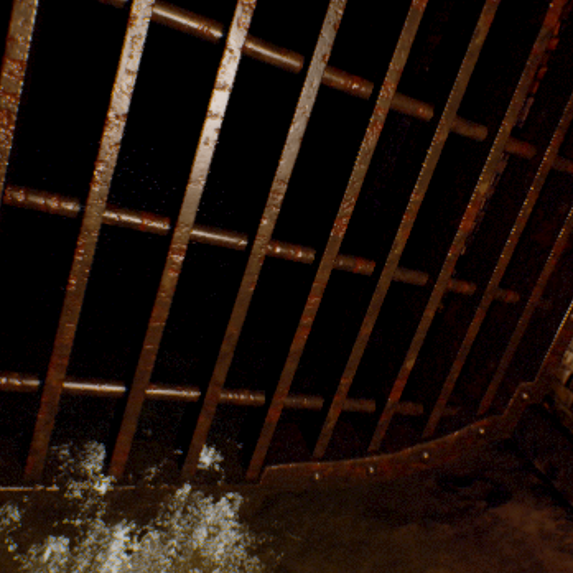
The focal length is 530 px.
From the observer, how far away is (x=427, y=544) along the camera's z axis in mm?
2459

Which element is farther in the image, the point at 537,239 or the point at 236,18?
the point at 537,239

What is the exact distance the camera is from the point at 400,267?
2.41 m

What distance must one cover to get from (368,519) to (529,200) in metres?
1.68

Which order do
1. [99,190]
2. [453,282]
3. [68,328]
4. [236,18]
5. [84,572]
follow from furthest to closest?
[453,282], [84,572], [68,328], [99,190], [236,18]

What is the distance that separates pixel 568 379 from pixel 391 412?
101 centimetres

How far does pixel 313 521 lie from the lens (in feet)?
8.15

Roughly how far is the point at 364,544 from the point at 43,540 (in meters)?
1.30

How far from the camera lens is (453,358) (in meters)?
2.66

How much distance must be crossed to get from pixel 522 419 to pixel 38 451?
2365 mm

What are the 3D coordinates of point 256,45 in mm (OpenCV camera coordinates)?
(-101, -857, 1810)

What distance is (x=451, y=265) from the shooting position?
7.81ft

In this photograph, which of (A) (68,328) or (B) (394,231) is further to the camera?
(B) (394,231)

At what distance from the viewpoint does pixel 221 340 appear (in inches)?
88.1

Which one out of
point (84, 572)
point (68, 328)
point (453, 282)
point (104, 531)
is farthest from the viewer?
point (453, 282)

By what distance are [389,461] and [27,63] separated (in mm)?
2332

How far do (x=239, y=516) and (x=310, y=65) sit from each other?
2.02 m

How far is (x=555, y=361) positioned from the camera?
110 inches

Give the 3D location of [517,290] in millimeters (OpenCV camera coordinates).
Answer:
(1235, 16, 2694)

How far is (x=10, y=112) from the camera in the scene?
1657 millimetres

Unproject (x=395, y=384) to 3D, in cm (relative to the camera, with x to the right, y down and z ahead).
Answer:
(55, 47, 259)

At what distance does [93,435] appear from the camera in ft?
8.37

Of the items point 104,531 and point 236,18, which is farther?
point 104,531
